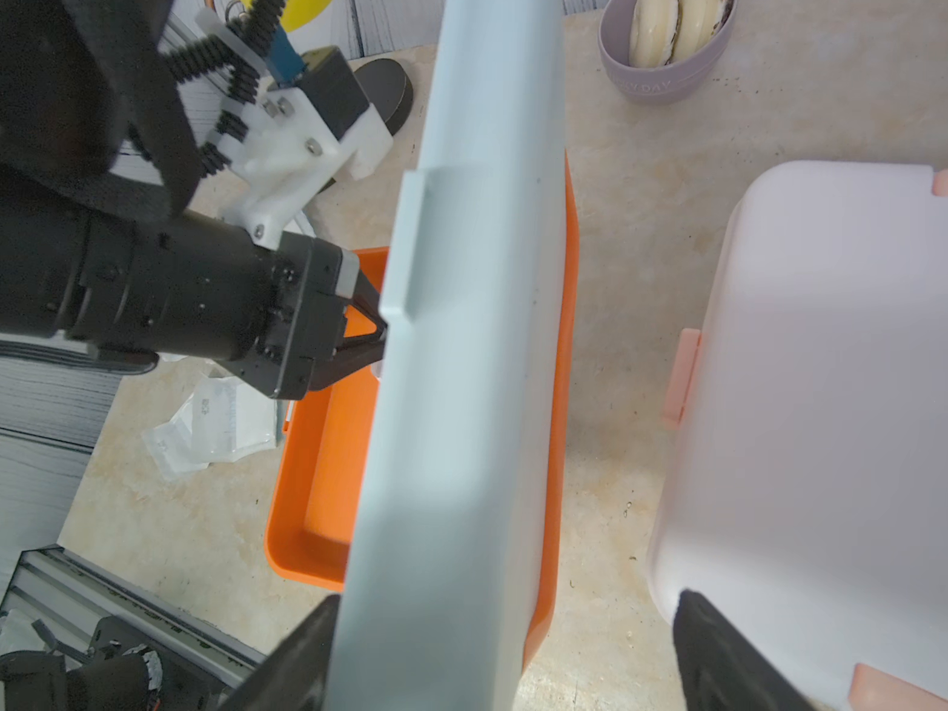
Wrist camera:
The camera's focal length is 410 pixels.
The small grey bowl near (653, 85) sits 403 millimeters from the gripper's fingertips.
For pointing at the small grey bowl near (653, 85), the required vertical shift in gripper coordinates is up.
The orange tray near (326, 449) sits 264 millimeters from the gripper's fingertips.
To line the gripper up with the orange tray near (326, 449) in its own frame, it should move 148 millimeters to the left and 107 millimeters down.
